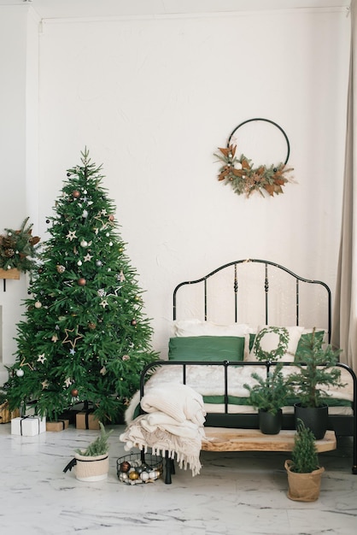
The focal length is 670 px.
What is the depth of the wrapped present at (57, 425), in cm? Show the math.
Edges: (46, 427), (68, 425)
Real span ~ 16.2 cm
Span in pixels = sqrt((68 - 46)**2 + (427 - 425)**2) = 22 px
Distance from the camera = focal length * real span / span in pixels = 670 * 16.2 / 22 = 493.4 cm
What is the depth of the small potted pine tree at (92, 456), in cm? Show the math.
Edges: (111, 431), (77, 479)
Real span ~ 32.3 cm
Span in pixels = sqrt((111 - 77)**2 + (479 - 431)**2) = 59 px
Distance from the camera = focal length * real span / span in pixels = 670 * 32.3 / 59 = 366.8 cm
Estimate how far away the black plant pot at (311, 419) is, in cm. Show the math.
Edges: (315, 406), (315, 440)
Real span ~ 17.6 cm
Span in pixels = 440 - 406 = 34 px
Distance from the camera = focal length * real span / span in pixels = 670 * 17.6 / 34 = 346.8 cm
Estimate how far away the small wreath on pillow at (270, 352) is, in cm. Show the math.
Edges: (252, 344), (288, 344)
Real span ~ 23.9 cm
Span in pixels = 288 - 252 = 36 px
Distance from the camera = focal length * real span / span in pixels = 670 * 23.9 / 36 = 444.8 cm
